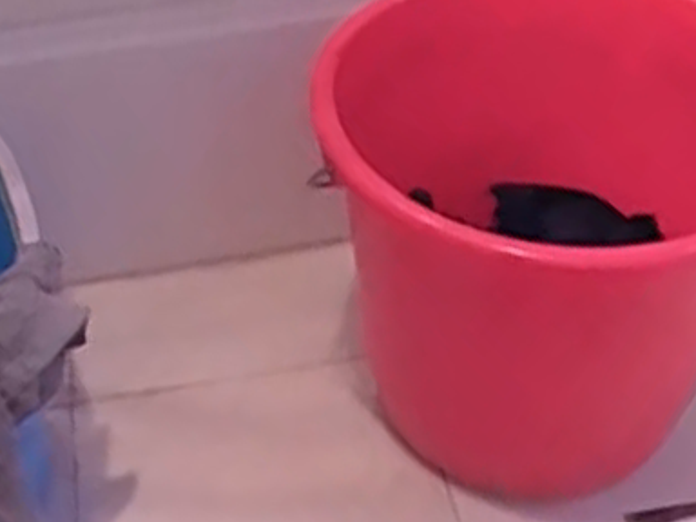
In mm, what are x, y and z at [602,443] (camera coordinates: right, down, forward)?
(194, 139, 938)

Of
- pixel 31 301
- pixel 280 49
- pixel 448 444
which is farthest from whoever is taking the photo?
pixel 280 49

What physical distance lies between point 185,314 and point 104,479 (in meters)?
0.20

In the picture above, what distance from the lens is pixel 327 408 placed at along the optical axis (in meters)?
1.09

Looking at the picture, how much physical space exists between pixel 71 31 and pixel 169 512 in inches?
16.48

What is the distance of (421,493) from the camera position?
39.80 inches

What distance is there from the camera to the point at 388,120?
1031mm

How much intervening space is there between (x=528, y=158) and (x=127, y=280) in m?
0.40

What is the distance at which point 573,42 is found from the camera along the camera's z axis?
998mm

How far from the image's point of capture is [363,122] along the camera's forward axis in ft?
3.35

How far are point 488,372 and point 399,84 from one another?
26.0cm

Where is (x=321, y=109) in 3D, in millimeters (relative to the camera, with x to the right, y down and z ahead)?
(-19, -108, 858)

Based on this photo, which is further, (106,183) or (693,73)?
(106,183)

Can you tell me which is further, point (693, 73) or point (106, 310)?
point (106, 310)

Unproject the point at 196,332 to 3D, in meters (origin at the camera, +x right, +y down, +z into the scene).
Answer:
(-0.146, 0.069, 1.159)

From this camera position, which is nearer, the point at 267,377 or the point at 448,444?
the point at 448,444

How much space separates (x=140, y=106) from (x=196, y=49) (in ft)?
0.24

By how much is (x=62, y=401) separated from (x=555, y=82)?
0.52 metres

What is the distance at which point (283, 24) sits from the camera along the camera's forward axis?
3.517ft

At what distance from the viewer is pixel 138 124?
43.42 inches

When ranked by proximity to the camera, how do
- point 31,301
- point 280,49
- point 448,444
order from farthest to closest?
point 280,49, point 448,444, point 31,301

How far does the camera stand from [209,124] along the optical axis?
111.8 cm

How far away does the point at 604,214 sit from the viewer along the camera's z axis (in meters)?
1.14
